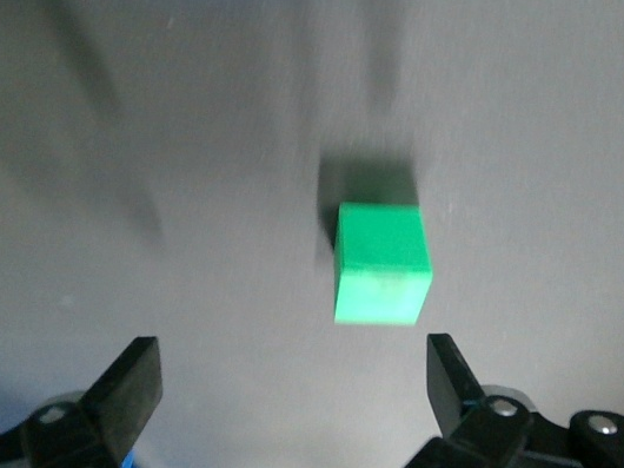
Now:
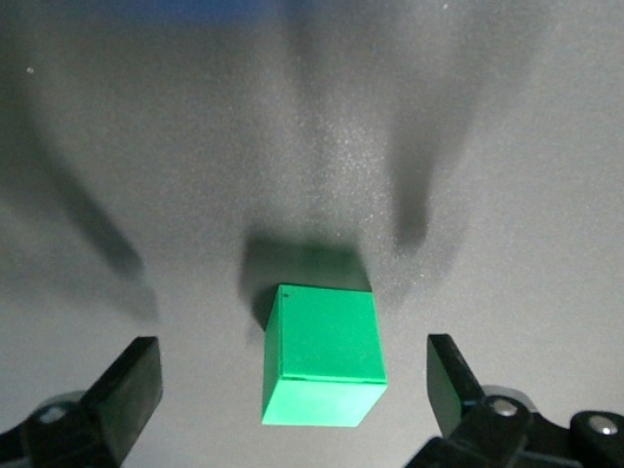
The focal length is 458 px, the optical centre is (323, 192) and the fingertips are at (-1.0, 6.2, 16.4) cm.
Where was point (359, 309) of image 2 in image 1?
[407, 224]
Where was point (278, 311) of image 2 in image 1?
[340, 227]
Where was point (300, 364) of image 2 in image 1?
[359, 267]
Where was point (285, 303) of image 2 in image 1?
[345, 220]
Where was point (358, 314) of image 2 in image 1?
[406, 223]
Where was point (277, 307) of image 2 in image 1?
[340, 219]
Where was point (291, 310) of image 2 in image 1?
[350, 227]
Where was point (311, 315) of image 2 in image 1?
[367, 230]
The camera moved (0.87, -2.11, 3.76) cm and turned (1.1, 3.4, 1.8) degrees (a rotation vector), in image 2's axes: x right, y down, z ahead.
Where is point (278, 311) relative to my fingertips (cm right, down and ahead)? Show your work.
Match in image 1: (340, 227)
Lens distortion: small
Without the rotation = (340, 227) rotated by (-1.1, -3.4, -1.8) degrees = (314, 236)
Shift in y = 236 - 311 = -75 px
Pixels from centre = 236 - 192 = 44 px
Depth = (focal length · move down - pixels from centre · move ahead) / shift = (458 · (-2.11) - 44 · 3.76) / (-75) = (-966.38 - 165.44) / (-75) = -1131.82 / (-75) = 15.1 cm
Right of the camera = (x - centre x) · depth / focal length = (278 - 323) · 15.1 / 458 = -1.5 cm
Down from the camera = (y - centre y) · depth / focal length = (311 - 192) · 15.1 / 458 = 3.9 cm
From the fingertips = (right, down, depth) - fingertips = (-1.5, 3.9, 15.1) - (-1.0, 6.2, 16.4) = (-0.5, -2.3, -1.3) cm
Is that point where the fingertips would close? no
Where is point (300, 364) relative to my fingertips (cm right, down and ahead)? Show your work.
Match in image 1: (359, 267)
Lens distortion: small
Without the rotation = (359, 267) rotated by (-1.1, -3.4, -1.8) degrees = (334, 275)
Shift in y = 275 - 364 = -89 px
Pixels from centre = 275 - 192 = 83 px
Depth = (focal length · move down - pixels from centre · move ahead) / shift = (458 · (-2.11) - 83 · 3.76) / (-89) = (-966.38 - 312.08) / (-89) = -1278.46 / (-89) = 14.4 cm
Right of the camera = (x - centre x) · depth / focal length = (300 - 323) · 14.4 / 458 = -0.7 cm
Down from the camera = (y - centre y) · depth / focal length = (364 - 192) · 14.4 / 458 = 5.4 cm
From the fingertips = (right, down, depth) - fingertips = (-0.7, 5.4, 14.4) - (-1.0, 6.2, 16.4) = (0.3, -0.8, -2.0) cm
Is that point where the fingertips would close? yes
